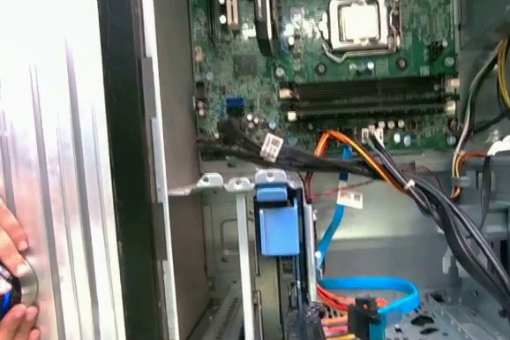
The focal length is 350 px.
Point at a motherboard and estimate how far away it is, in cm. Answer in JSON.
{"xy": [303, 54], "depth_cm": 32.6}
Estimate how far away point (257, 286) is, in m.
0.204
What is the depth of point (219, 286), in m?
0.353
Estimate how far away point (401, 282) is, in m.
0.218
